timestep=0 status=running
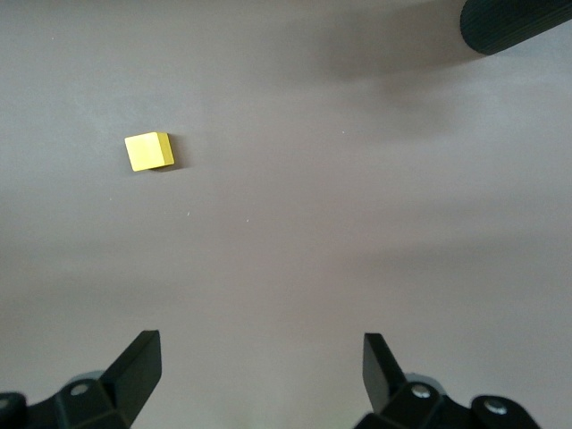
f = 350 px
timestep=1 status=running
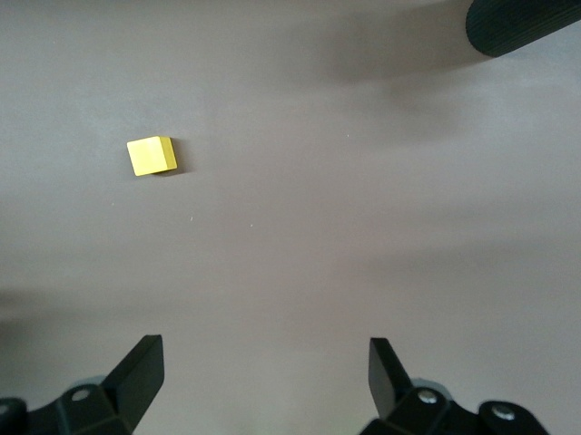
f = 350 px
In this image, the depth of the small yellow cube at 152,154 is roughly 50.5 centimetres.
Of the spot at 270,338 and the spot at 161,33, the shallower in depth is the spot at 161,33.
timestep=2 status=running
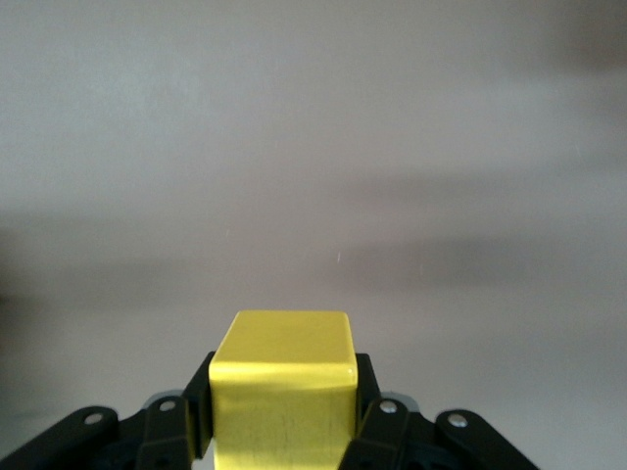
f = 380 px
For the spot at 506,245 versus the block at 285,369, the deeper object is the spot at 506,245.
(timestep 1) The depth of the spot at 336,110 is 53.6 centimetres.
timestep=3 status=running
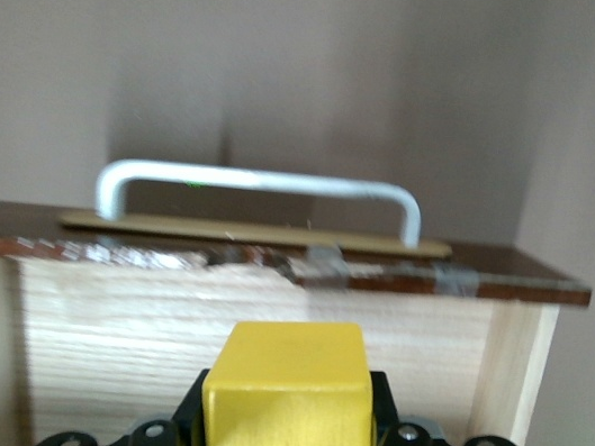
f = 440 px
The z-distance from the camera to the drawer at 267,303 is 27.4 centimetres.
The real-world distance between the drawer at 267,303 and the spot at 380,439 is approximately 15.8 centimetres.
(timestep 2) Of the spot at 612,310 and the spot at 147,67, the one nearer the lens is the spot at 147,67.
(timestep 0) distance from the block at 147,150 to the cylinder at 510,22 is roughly 49.3 centimetres
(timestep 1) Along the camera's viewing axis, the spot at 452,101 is 53.2 centimetres out.
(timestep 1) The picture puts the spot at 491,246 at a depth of 57.4 centimetres.
